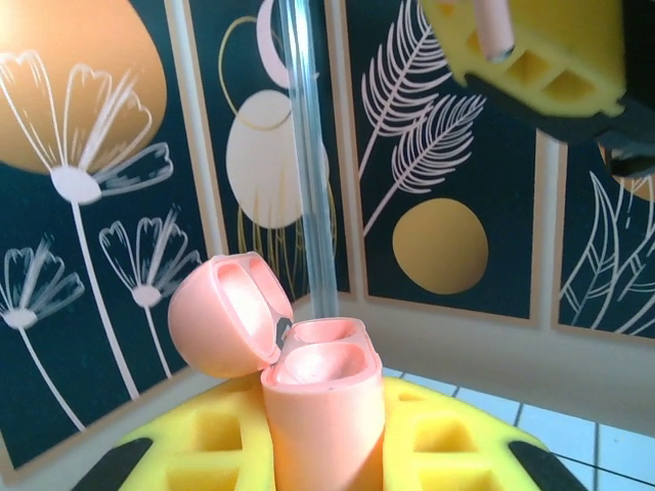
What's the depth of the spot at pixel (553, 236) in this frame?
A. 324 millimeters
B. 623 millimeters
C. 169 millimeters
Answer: B
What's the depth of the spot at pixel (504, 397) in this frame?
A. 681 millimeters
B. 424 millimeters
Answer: A
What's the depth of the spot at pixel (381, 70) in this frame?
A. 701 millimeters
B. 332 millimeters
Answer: A
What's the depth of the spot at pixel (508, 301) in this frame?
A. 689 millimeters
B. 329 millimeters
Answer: A
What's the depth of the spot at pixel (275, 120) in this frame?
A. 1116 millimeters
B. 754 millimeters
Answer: B
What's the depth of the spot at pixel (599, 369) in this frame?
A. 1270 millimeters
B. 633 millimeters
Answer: B
